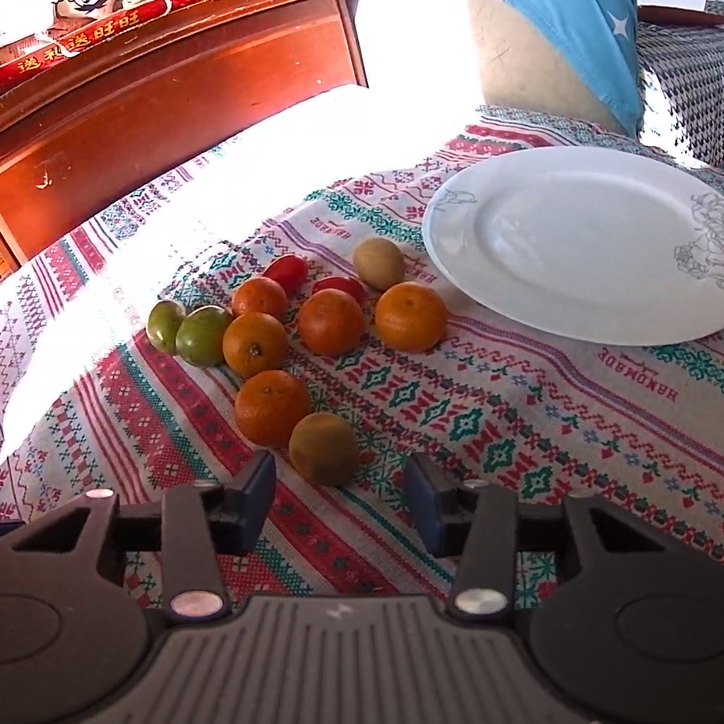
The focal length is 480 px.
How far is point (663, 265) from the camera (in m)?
0.214
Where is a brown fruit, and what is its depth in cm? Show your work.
Location: (324, 448)
Edges: (324, 412), (324, 486)
Size in pixels = 486 - 412 = 74 px
True size ~ 2.8 cm
Distance from the camera = focal length * true size / size in pixels = 480 * 2.8 / 74 = 18.2 cm
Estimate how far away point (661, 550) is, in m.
0.061
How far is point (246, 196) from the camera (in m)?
0.380
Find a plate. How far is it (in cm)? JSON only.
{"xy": [591, 250], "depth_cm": 23.7}
